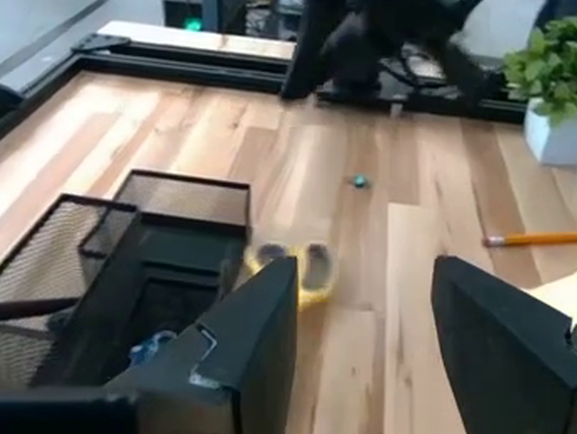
### Is the tiny blue eraser near (x=359, y=182) less than 18 cm away from the gripper tips or not?
A: No B: Yes
A

